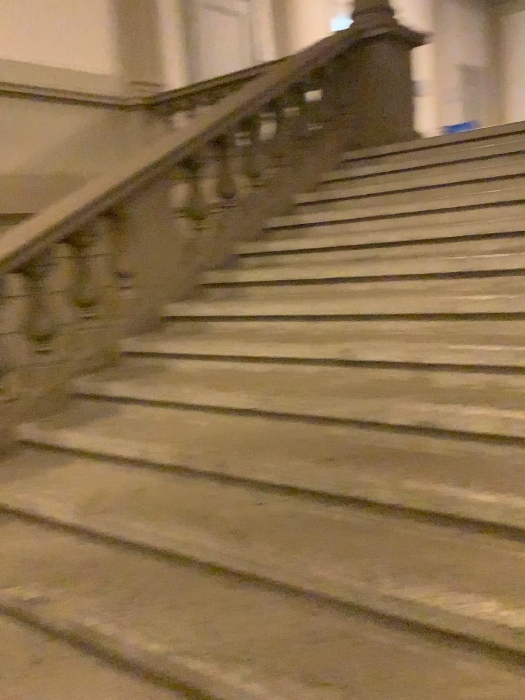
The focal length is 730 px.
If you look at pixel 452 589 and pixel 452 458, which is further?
pixel 452 458

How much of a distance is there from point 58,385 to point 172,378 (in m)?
0.65

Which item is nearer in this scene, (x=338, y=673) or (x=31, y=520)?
(x=338, y=673)

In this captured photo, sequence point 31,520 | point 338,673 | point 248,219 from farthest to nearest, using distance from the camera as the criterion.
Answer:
point 248,219 > point 31,520 > point 338,673

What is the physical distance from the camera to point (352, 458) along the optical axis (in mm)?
2488

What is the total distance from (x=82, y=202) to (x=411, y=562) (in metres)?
2.57

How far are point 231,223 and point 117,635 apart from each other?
3139mm

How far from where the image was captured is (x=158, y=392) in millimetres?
3290

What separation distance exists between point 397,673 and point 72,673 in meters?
0.94

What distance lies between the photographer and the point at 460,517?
212 centimetres

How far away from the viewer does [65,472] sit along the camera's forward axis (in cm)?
296

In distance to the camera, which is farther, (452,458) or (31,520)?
(31,520)

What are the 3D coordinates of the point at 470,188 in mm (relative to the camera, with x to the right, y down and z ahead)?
(1120, -872, 3966)

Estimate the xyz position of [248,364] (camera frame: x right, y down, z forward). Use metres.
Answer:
(-0.06, 0.07, 3.28)

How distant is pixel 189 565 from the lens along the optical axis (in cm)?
230

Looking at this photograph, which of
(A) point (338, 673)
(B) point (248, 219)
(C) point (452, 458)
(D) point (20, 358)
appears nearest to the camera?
(A) point (338, 673)

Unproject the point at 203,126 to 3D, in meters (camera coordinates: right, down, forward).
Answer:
(-0.37, -1.40, 4.55)

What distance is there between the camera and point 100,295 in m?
3.95

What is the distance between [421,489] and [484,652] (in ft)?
1.77

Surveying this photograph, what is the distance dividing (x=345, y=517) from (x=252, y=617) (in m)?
0.42

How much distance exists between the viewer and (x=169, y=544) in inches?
92.1

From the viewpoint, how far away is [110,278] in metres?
4.02

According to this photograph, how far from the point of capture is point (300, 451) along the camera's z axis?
262 centimetres
